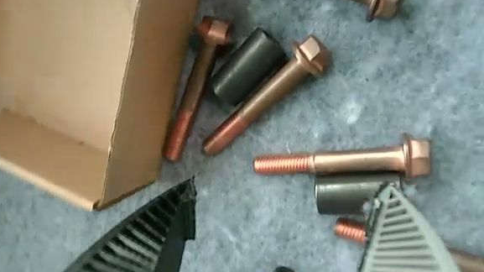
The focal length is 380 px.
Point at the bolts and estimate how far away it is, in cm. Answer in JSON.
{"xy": [341, 160], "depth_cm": 16.3}
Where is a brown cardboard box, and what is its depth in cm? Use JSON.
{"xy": [143, 81], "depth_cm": 16.4}
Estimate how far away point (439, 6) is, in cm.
15.0
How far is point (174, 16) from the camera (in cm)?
16.9
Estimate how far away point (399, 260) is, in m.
0.086
